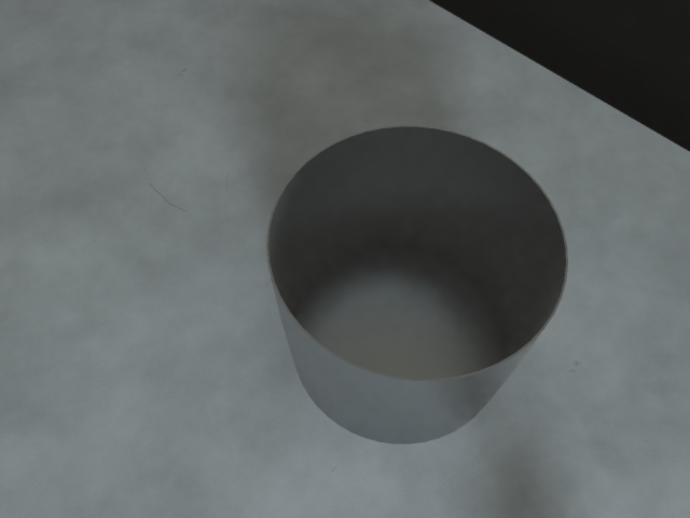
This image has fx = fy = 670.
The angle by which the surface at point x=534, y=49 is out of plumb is 0°.
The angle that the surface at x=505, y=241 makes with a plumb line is 3°.
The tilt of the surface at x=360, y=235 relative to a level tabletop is 86°.
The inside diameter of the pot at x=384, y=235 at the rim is 15.1 cm.
